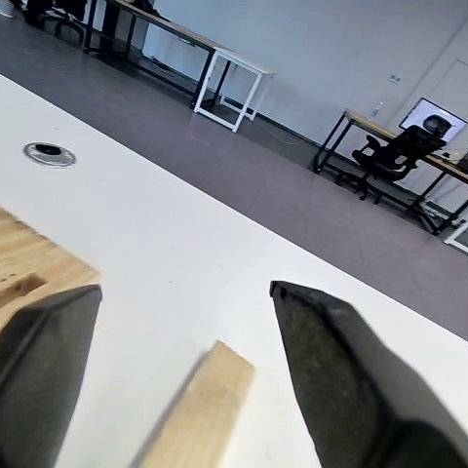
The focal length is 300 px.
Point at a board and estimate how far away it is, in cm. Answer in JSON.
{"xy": [194, 436], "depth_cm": 15.4}
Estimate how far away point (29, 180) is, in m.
0.31
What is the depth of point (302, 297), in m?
0.08
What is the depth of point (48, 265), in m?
0.21
